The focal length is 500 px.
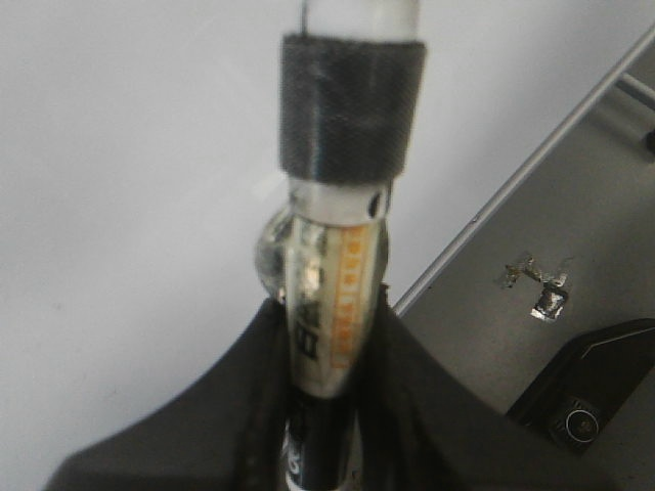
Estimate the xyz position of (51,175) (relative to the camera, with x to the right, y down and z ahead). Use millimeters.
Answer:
(-126, -22, 230)

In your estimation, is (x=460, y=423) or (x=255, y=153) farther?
(x=255, y=153)

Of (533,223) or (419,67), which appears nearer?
(419,67)

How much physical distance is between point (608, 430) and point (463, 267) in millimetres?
416

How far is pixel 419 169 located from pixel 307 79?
0.302 m

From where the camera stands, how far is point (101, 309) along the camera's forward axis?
271 mm

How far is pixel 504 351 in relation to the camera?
3.447 feet

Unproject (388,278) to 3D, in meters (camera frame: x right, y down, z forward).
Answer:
(0.048, 0.045, 0.403)

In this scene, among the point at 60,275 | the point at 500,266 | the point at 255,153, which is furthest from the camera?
the point at 500,266

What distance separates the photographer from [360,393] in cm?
11.1

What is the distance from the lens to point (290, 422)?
0.116 meters

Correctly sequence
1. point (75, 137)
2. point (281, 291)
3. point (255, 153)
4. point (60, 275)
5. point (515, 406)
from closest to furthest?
point (281, 291) < point (75, 137) < point (60, 275) < point (255, 153) < point (515, 406)

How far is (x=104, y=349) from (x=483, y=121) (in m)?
0.304

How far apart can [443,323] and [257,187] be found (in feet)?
2.872

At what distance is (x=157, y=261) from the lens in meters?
0.278

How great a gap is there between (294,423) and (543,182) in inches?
45.21

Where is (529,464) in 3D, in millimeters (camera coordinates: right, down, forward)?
(25, 30, 64)

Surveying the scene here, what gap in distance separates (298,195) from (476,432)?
0.046 metres

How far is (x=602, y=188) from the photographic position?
1.122 meters

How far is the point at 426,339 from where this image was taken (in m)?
1.081

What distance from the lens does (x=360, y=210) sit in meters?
0.087

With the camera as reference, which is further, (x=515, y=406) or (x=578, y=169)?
(x=578, y=169)

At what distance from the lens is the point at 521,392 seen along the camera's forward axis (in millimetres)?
1024
